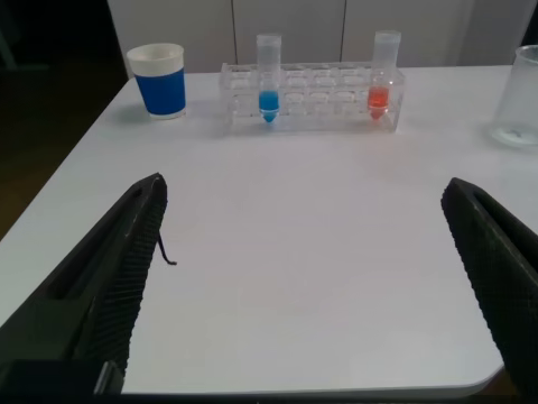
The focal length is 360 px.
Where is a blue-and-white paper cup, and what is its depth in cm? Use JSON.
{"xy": [156, 60], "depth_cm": 47.4}
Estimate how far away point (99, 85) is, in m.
2.64
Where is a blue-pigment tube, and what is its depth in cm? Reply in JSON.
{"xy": [268, 39], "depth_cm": 45.6}
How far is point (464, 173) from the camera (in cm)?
41.6
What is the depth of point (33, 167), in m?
1.87
